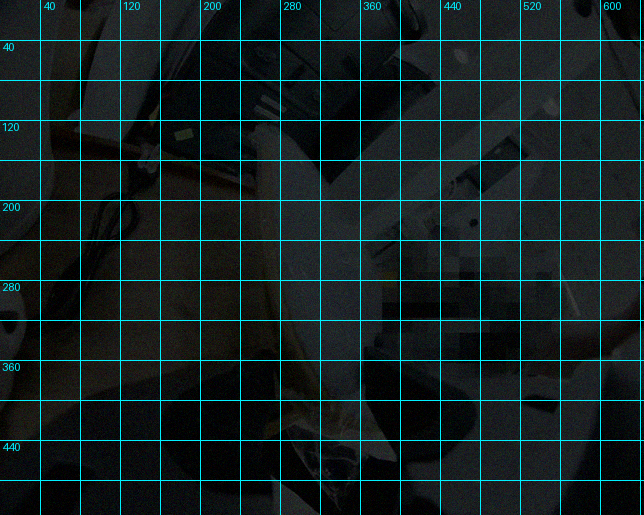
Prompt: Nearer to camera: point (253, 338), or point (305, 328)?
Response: point (305, 328)

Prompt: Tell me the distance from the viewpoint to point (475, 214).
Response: 358.0 centimeters

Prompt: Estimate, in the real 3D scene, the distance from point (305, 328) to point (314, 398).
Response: 3.8 centimeters

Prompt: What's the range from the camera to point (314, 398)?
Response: 8.6 centimeters

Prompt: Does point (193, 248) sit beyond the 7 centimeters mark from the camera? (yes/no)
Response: yes

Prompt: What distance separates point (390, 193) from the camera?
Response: 60.6 centimeters

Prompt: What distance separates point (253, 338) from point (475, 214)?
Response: 500.6 centimeters

